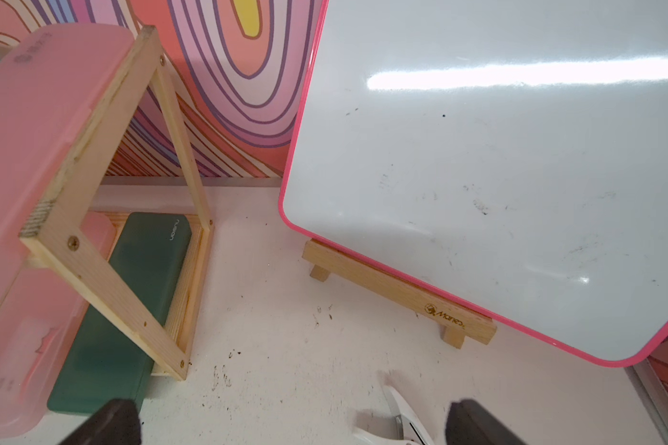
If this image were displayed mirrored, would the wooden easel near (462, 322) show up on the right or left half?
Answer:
left
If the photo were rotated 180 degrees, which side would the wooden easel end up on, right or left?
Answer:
left
